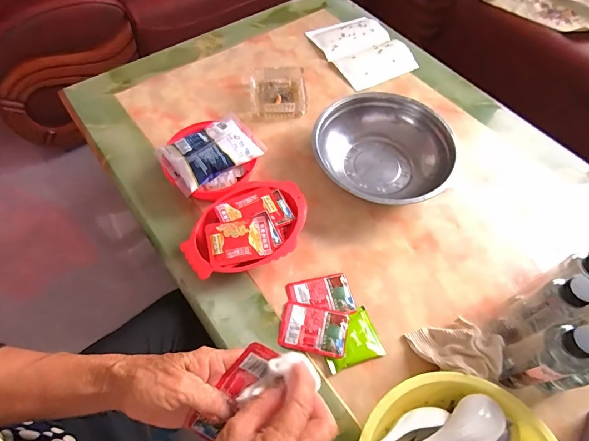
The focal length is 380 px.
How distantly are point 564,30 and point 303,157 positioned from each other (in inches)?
38.33

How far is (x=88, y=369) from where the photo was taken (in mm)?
317

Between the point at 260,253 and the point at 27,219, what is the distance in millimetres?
1248

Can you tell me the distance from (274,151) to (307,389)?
54.3cm

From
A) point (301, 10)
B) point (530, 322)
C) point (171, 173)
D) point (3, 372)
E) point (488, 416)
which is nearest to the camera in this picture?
point (3, 372)

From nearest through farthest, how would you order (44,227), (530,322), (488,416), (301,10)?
(488,416)
(530,322)
(301,10)
(44,227)

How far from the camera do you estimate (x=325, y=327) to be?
0.572m

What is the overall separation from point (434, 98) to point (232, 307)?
65.4 centimetres

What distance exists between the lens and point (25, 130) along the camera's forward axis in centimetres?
123.4

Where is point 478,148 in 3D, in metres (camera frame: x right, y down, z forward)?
(0.393, -0.155, 0.816)

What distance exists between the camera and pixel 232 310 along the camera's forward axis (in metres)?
0.597

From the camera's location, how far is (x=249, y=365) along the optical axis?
1.089 feet

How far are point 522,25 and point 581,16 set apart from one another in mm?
148

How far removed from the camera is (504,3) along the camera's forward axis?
3.921 feet

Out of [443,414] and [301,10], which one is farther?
[301,10]

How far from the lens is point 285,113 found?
80.5cm

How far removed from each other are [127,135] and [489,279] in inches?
28.93

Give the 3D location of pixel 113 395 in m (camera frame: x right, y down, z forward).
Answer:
(-0.153, 0.148, 0.312)

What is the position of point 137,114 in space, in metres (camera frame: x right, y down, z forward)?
(-0.344, -0.232, 0.814)

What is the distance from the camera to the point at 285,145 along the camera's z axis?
769mm

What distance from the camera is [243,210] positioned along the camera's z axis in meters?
0.624

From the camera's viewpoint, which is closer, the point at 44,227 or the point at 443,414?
the point at 443,414

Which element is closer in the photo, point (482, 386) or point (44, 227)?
point (482, 386)
